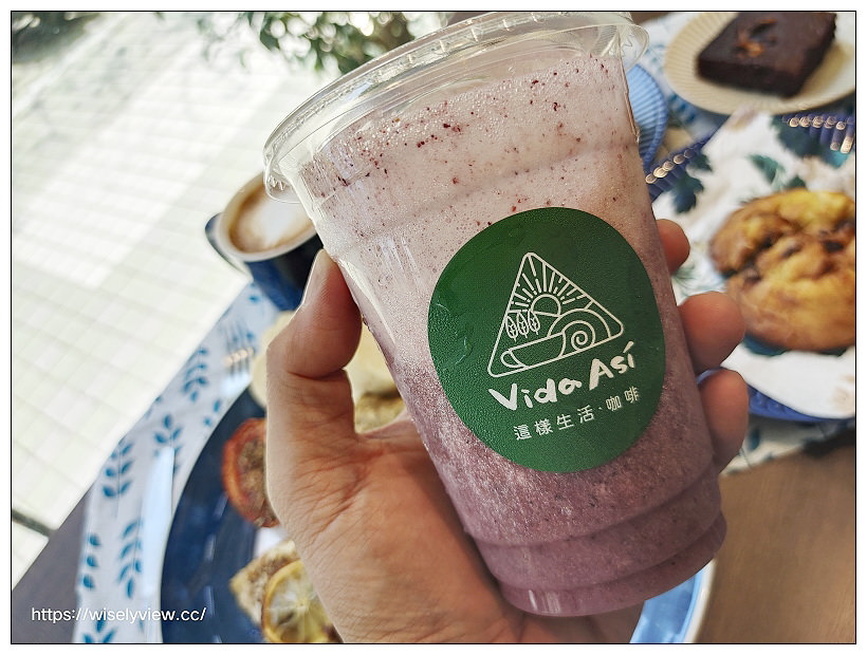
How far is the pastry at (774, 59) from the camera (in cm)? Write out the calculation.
Edges: (698, 53), (828, 52)
Real size ≈ 8.9 cm
Size in the image = √((828 − 698)² + (53 − 52)²) = 130 px
Focal length ≈ 630 px
Depth = focal length × real size ÷ size in the image = 630 × 8.9 ÷ 130 = 43.1 cm
